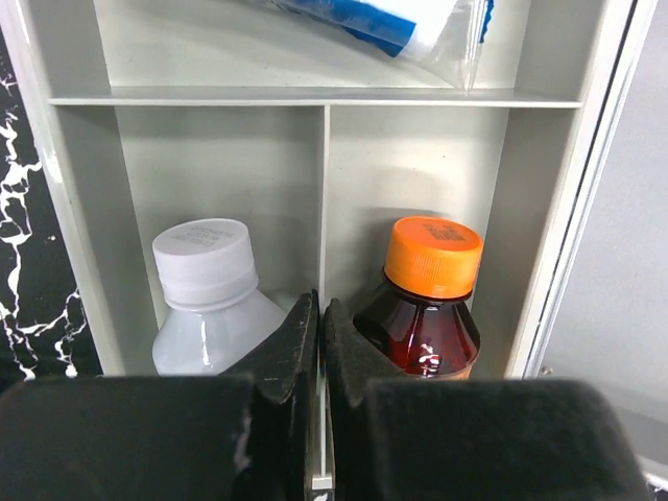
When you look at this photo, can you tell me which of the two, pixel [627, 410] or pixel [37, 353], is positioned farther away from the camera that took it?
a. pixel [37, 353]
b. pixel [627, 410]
a. pixel [37, 353]
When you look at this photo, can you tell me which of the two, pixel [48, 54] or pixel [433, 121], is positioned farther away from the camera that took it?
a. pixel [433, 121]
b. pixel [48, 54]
a. pixel [433, 121]
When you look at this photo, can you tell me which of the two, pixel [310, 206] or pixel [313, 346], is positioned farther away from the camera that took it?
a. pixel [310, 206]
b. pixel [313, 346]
a. pixel [310, 206]
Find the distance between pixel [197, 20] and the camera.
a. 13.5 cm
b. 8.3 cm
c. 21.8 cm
a. 13.5 cm
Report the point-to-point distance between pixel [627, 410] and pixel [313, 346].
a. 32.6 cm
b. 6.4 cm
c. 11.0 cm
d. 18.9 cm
d. 18.9 cm
